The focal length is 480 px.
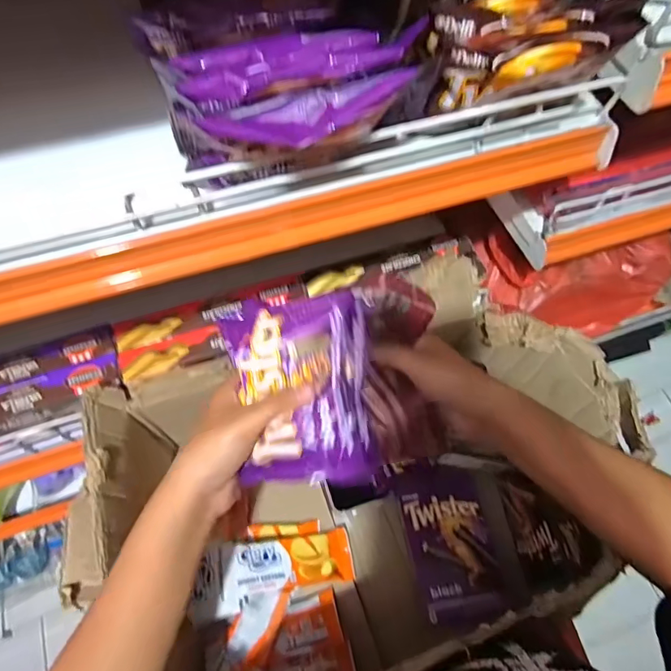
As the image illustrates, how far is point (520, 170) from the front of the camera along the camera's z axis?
531 millimetres

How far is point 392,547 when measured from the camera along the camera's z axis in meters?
0.553

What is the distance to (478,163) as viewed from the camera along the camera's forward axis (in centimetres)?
57.0

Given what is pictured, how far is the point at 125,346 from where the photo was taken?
0.514 metres

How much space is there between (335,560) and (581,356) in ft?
1.123

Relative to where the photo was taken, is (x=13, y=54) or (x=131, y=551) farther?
(x=13, y=54)

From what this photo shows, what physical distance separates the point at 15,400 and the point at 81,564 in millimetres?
193

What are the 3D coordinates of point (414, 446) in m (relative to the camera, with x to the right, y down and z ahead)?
(0.064, 0.090, 0.391)

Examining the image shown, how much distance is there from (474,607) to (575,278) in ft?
1.396

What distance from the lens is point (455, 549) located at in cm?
51.0

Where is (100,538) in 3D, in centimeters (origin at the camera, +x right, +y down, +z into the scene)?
(-19.2, 16.6, 39.4)

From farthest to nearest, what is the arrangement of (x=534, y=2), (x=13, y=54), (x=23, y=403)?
(x=13, y=54)
(x=23, y=403)
(x=534, y=2)

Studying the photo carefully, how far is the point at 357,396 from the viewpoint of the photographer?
36.5cm

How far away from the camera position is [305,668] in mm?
460

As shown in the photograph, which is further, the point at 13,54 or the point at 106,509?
the point at 13,54

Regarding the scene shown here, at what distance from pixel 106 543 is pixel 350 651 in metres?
0.260

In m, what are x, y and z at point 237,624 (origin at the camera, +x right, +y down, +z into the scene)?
(-0.098, 0.289, 0.482)

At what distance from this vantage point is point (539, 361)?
20.98 inches

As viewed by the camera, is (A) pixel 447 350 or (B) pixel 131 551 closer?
(B) pixel 131 551

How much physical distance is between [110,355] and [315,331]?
279 mm

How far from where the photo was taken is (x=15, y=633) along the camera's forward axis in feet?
2.906

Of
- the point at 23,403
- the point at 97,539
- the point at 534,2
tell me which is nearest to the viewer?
the point at 534,2

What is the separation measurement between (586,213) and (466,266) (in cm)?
13.1
